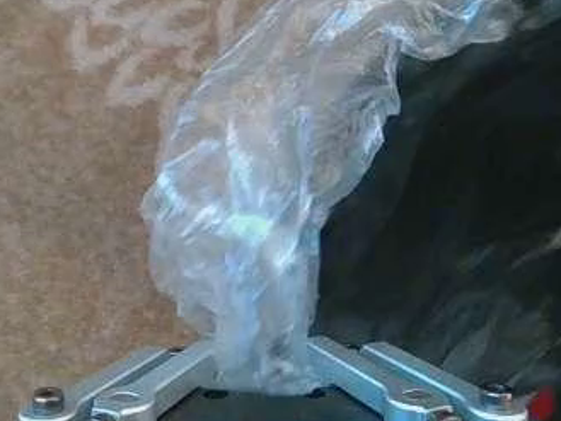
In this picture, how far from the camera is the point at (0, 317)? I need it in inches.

approximately 15.3 inches

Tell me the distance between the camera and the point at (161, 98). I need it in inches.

approximately 18.7 inches

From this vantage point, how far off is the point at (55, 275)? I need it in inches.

approximately 16.1 inches

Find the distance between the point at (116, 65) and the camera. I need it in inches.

approximately 18.5 inches

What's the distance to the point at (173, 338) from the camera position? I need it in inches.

approximately 16.7 inches

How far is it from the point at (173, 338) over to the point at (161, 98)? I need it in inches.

approximately 6.7 inches

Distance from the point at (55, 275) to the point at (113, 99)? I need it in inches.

approximately 5.1 inches

